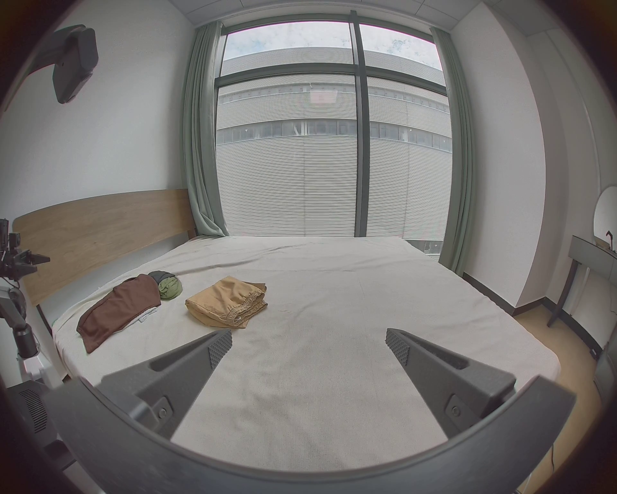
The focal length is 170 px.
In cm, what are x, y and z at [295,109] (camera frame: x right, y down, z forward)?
(-11.2, -127.0, 125.9)

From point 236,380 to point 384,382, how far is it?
0.32 meters

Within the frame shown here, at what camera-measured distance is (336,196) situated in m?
1.48

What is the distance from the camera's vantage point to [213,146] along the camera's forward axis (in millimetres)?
1231

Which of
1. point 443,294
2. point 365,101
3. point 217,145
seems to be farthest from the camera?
point 217,145

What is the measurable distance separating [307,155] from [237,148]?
2.148ft

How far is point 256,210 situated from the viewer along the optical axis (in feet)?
4.89

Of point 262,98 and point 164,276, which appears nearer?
point 164,276

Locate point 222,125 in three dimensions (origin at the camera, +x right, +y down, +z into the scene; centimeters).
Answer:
(-81.7, -118.0, 127.9)

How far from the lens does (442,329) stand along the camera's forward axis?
38.2 centimetres

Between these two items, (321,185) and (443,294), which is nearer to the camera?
(443,294)

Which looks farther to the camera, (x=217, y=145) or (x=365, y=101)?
(x=217, y=145)

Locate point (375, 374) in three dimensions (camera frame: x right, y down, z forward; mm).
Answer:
(149, 278, 295)

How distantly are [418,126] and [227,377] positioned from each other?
81.89 inches

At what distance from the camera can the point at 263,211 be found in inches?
58.89

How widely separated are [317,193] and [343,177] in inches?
11.17

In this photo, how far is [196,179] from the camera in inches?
49.50

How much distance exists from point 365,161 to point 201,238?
1.61 meters

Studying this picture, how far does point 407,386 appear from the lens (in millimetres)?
254

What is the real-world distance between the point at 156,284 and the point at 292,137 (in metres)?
1.48

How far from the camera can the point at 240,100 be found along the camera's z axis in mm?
1220

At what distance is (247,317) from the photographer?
0.48 metres

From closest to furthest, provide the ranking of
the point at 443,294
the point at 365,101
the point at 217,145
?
the point at 443,294
the point at 365,101
the point at 217,145
